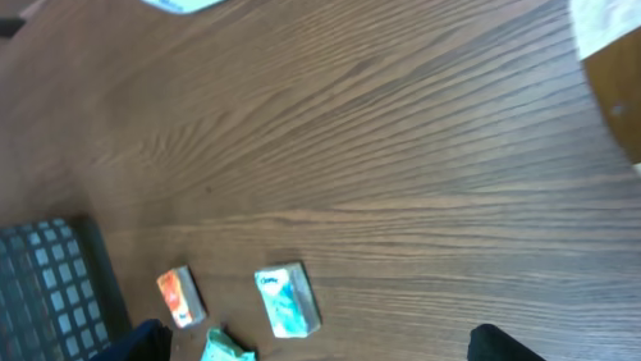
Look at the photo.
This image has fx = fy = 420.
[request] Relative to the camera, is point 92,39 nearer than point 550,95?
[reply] No.
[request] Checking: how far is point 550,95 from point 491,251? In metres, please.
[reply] 0.122 m.
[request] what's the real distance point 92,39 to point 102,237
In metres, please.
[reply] 0.320 m.
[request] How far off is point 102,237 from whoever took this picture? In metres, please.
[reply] 0.706 m.
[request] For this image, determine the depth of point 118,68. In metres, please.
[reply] 0.574 m.
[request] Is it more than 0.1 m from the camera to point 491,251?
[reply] Yes.
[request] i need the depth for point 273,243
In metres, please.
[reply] 0.461 m.
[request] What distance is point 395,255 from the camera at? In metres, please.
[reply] 0.368 m.
